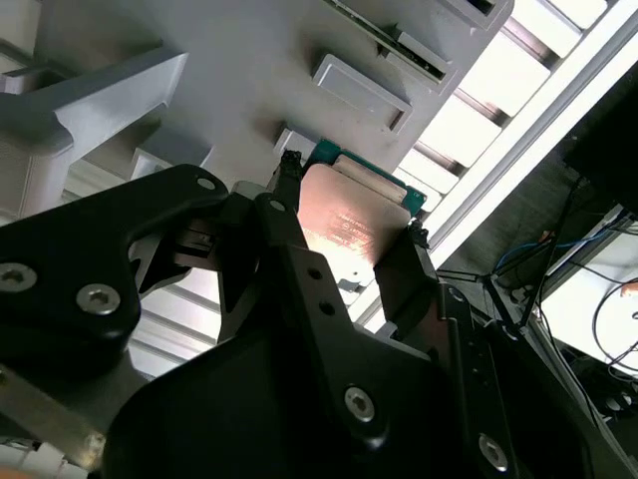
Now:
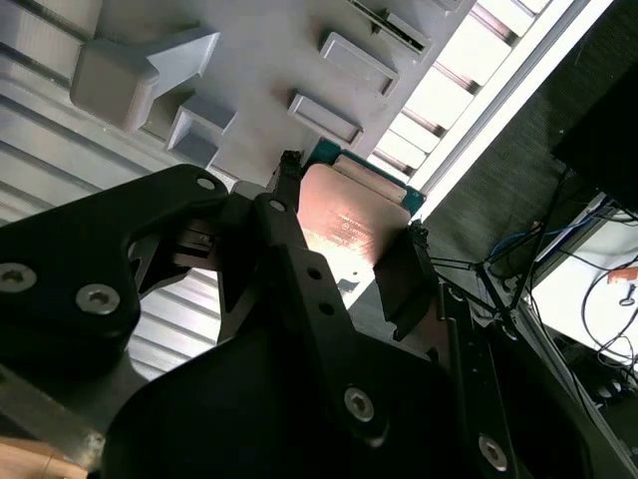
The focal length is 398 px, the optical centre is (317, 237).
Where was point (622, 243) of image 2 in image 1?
[636, 256]
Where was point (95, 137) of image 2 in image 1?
hidden
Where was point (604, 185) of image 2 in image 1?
[620, 195]
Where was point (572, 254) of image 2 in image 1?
[584, 267]
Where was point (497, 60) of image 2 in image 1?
[533, 86]
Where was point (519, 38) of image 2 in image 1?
[561, 60]
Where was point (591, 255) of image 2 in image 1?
[604, 268]
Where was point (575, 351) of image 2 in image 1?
[584, 364]
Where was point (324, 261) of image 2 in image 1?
on the gripper
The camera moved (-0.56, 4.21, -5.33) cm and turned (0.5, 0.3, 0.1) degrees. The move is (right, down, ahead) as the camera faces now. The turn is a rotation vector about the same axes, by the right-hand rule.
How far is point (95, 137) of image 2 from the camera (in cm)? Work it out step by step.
Same point in image 1: hidden, so can't triangulate
Depth by eye ~ 32.5 cm
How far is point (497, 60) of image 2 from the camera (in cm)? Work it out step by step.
Same point in image 1: (533, 86)
Lens distortion: small
With the camera's turn undone = (533, 86) rotated by (-0.5, -0.3, -0.1) degrees = (529, 90)
Shift in x = 529 - 497 = 32 px
Pixels from centre = 529 - 317 = 212 px
Depth = (focal length * move right - pixels from centre * move ahead) / shift = (398 * (-0.56) - 212 * (-5.33)) / 32 = (-222.88 - (-1129.96)) / 32 = 907.08 / 32 = 28.3 cm
